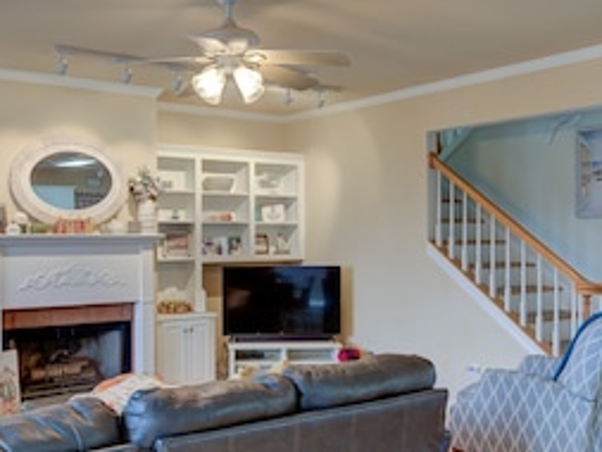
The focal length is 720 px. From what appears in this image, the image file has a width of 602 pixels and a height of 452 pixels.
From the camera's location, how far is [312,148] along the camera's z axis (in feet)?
25.6

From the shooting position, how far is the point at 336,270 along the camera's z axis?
7130 millimetres

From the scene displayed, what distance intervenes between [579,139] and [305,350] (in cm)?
312

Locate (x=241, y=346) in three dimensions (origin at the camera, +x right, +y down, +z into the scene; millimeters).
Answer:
(-591, 1153, 6879)

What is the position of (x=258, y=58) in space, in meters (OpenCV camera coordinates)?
(-0.25, -0.91, 3.92)

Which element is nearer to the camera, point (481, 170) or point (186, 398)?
point (186, 398)

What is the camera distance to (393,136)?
6.88 m

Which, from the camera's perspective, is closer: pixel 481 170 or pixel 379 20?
pixel 379 20

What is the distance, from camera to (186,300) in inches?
278

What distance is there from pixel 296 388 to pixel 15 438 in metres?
1.11

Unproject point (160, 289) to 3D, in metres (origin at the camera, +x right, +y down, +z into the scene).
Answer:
(-1.42, 0.63, 7.07)

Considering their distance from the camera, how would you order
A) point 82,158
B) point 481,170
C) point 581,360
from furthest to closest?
1. point 481,170
2. point 82,158
3. point 581,360

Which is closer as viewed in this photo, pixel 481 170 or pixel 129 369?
pixel 129 369

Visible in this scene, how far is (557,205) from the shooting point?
6.86 meters

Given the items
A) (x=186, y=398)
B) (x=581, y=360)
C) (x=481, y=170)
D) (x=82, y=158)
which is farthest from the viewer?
(x=481, y=170)

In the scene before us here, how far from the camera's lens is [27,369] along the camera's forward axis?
574 cm

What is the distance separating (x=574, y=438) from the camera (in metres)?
4.16

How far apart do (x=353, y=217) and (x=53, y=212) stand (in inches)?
120

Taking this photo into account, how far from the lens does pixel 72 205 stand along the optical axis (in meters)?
5.80

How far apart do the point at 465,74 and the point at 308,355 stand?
2.96 metres

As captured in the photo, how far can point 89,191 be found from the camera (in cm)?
590

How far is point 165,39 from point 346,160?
2.97 metres

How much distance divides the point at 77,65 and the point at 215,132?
2.21 m
